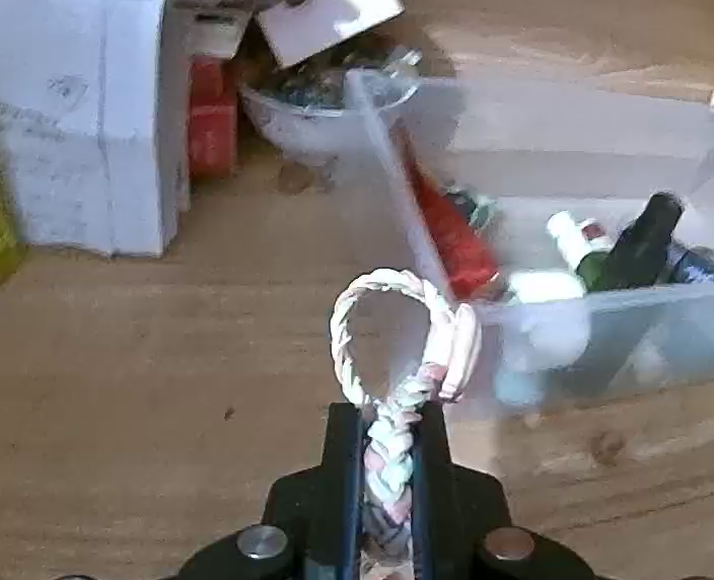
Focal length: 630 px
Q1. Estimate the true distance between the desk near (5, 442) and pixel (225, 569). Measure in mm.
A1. Approximately 190mm

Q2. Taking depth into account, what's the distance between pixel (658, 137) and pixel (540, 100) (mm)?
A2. Approximately 99mm

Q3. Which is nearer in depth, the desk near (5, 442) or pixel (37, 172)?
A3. The desk near (5, 442)

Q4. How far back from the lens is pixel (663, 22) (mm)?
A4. Approximately 405mm

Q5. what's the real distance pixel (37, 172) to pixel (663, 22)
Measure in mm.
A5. Approximately 438mm

